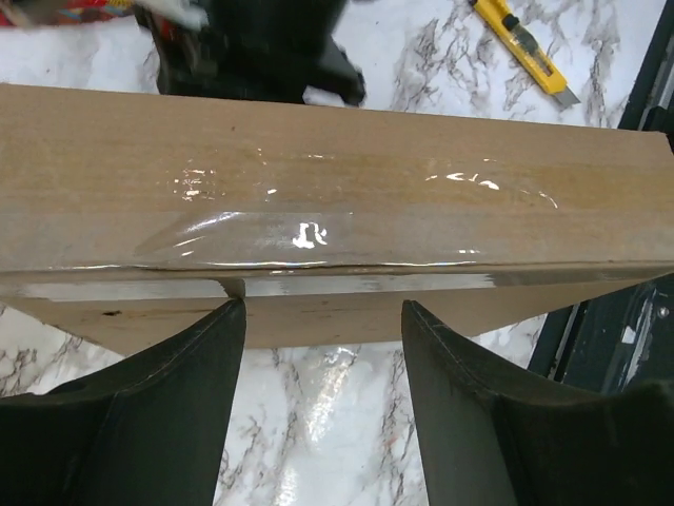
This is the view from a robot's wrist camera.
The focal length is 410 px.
<question>From the wrist camera view, how far is the yellow utility knife near 541,69 from the fingertips?</question>
<answer>About 350 mm.</answer>
<question>From the wrist camera view, how far is the box near 151,208 from the fingertips?</question>
<answer>About 66 mm.</answer>
